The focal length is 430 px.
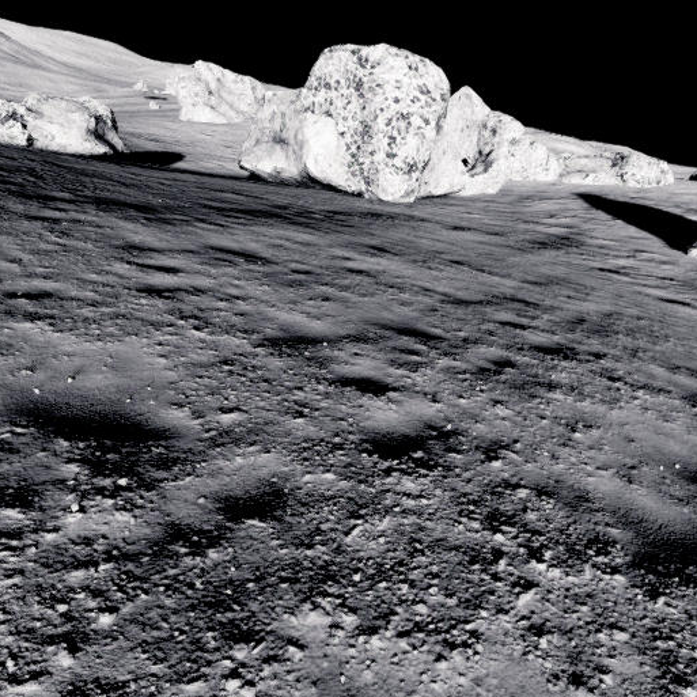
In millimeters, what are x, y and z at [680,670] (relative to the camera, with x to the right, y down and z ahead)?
(1824, 1767, 2230)

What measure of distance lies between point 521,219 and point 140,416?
957 inches

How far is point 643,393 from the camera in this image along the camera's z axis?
5.76m

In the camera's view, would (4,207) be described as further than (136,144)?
No

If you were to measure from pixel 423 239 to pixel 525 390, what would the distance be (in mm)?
10072

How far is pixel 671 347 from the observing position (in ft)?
26.8

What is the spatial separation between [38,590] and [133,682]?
70 centimetres

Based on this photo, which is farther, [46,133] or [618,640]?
[46,133]

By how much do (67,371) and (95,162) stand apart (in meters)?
20.1

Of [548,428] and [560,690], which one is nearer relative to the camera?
[560,690]

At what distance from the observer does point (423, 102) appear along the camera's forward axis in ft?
72.2

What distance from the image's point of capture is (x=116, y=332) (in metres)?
4.73

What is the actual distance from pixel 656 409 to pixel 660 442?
0.98 metres

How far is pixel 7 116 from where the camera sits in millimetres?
20401

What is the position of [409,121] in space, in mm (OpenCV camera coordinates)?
(3174, -11489, 22126)

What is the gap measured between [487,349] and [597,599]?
13.1ft

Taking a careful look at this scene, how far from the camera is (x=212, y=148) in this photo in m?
48.2

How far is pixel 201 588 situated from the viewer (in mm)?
2285

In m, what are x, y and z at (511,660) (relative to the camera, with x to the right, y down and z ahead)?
(0.85, 1.61, 2.16)

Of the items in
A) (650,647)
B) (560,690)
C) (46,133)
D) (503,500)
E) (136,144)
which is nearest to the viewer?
(560,690)

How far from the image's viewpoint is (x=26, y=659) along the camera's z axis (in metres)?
1.90

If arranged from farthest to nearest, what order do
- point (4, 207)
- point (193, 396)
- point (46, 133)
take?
point (46, 133) → point (4, 207) → point (193, 396)

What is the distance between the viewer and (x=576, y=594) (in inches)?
102
